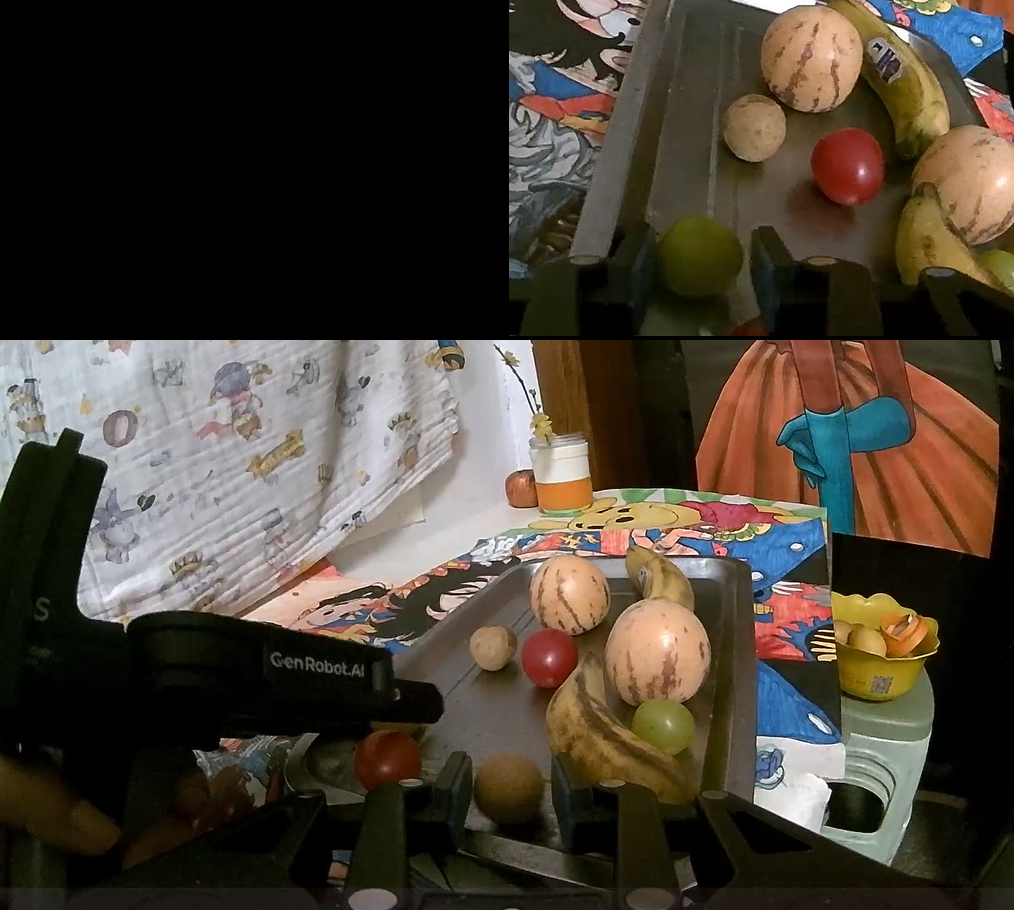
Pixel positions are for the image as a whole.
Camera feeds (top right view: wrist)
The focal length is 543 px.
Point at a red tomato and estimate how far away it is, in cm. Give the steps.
Pixel: (846, 166)
Edge pixels: (848, 127), (848, 206)
Apparent size = 206 − 127 = 79 px
Actual size ≈ 3.3 cm
Distance from the camera = focal length × actual size / apparent size = 543 × 3.3 / 79 = 22.7 cm
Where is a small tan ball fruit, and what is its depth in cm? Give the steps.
Pixel: (753, 128)
Edge pixels: (735, 155), (772, 99)
Apparent size = √((772 − 735)² + (155 − 99)²) = 67 px
Actual size ≈ 2.8 cm
Distance from the camera = focal length × actual size / apparent size = 543 × 2.8 / 67 = 22.7 cm
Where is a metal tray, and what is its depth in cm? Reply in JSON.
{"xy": [689, 70], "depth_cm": 27.0}
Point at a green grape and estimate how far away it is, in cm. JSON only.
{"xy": [700, 256], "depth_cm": 15.6}
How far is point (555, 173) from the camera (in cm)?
19.1
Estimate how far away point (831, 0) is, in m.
0.340
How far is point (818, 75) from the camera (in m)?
0.253
